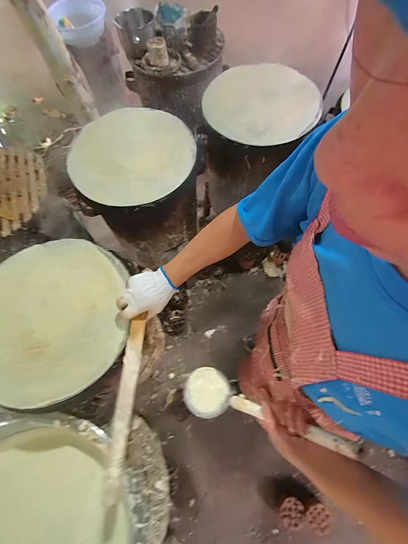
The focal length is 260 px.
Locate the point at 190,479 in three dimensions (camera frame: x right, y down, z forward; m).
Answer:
(-0.059, 0.896, 1.145)

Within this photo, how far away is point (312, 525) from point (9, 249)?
147.5 centimetres

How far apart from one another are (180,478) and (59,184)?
5.521 ft

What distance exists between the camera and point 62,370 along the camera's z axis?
57.3 centimetres

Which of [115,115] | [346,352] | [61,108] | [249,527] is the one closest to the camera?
[346,352]

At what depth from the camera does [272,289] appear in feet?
4.86

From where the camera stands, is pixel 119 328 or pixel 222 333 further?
pixel 222 333

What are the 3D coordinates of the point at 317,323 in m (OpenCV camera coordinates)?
(0.132, 0.060, 0.307)

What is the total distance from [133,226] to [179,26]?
79.2cm

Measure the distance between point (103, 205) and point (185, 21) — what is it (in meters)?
0.82

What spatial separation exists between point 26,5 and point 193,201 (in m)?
1.43

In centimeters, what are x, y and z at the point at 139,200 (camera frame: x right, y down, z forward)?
(-18.4, -20.4, 75.1)

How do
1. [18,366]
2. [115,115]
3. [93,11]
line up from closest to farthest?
1. [18,366]
2. [115,115]
3. [93,11]

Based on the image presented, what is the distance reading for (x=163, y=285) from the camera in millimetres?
560

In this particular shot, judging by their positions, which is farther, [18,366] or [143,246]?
[143,246]

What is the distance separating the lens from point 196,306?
145.7 centimetres

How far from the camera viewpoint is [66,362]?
1.903 feet

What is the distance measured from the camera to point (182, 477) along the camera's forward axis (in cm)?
114.6

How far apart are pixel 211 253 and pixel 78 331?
1.163 feet

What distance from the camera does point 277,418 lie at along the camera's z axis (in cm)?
42.8

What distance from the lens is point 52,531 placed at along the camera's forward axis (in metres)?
0.66

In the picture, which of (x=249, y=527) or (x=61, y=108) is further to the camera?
(x=61, y=108)

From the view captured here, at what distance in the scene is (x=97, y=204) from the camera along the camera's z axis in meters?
0.78
